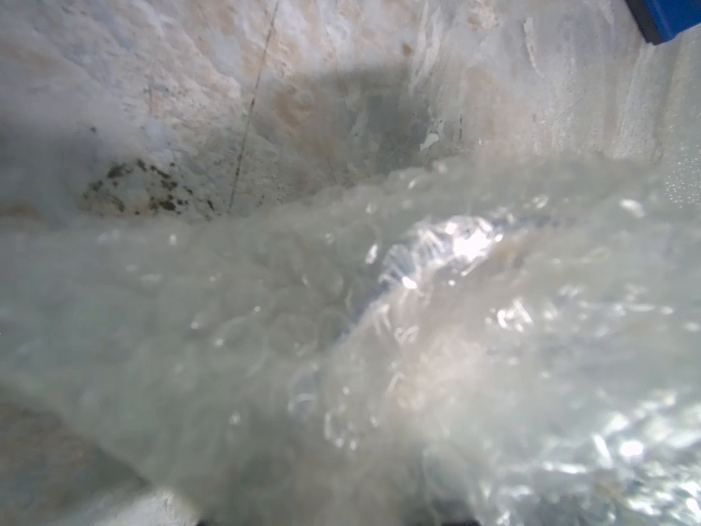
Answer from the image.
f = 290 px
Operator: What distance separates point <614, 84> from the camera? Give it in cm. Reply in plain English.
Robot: Estimated at 19.9 centimeters.
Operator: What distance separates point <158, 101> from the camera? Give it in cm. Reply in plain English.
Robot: Estimated at 7.9 centimeters.
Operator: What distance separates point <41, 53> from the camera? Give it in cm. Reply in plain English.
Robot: Estimated at 6.7 centimeters.
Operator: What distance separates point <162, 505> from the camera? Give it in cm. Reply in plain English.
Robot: Estimated at 9.1 centimeters.
